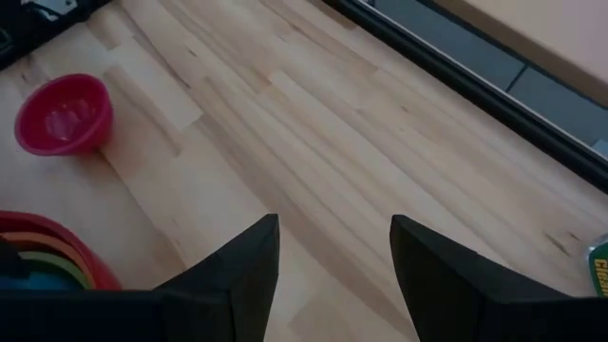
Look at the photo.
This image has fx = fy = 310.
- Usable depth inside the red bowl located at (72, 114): 3.9 cm
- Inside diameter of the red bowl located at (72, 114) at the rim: 10.6 cm
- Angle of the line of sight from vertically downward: 23 degrees
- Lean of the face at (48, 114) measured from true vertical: 43 degrees
